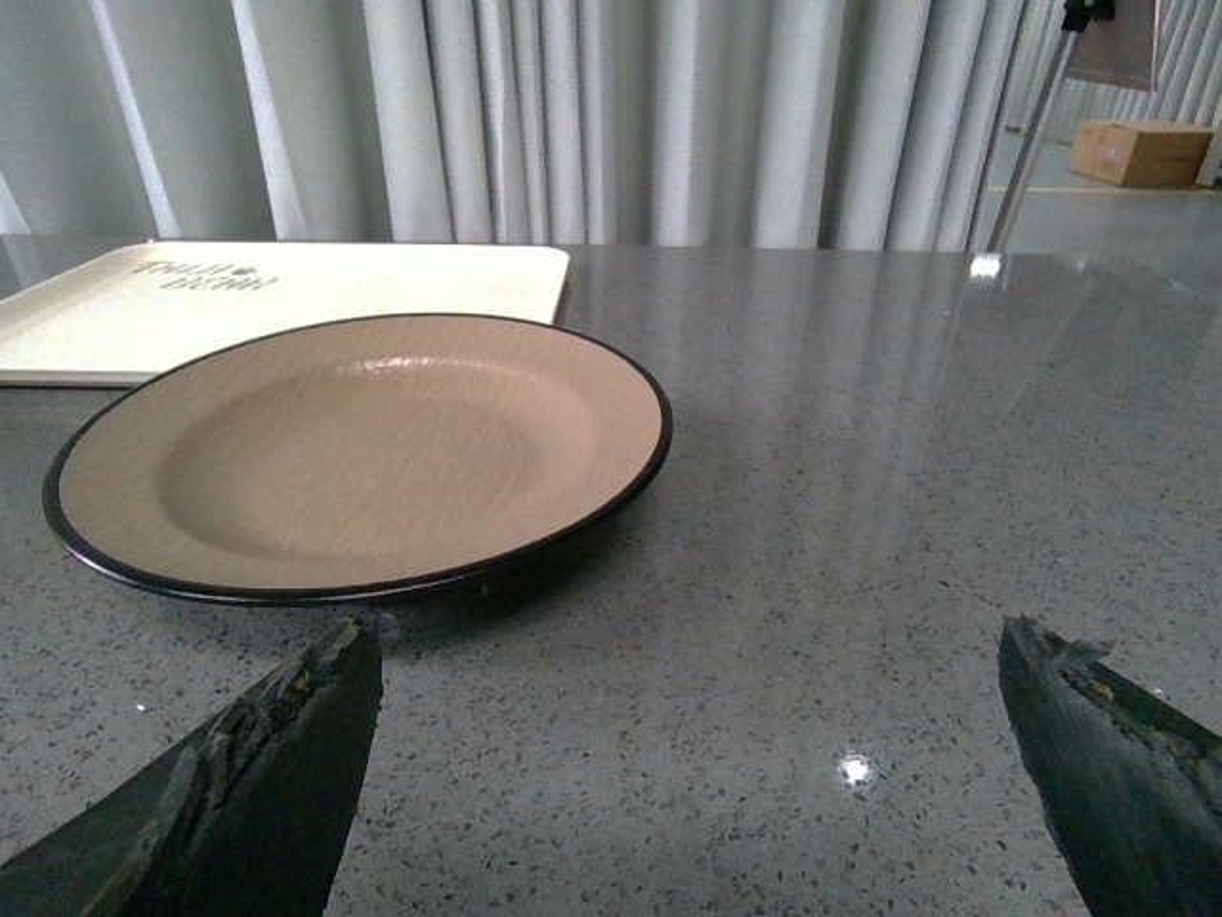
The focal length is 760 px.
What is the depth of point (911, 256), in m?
0.699
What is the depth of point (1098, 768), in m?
0.081
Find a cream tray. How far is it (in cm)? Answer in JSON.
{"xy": [289, 295], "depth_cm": 56.9}
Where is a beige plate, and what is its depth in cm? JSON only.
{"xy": [365, 449], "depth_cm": 33.1}
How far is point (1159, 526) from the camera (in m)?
0.321
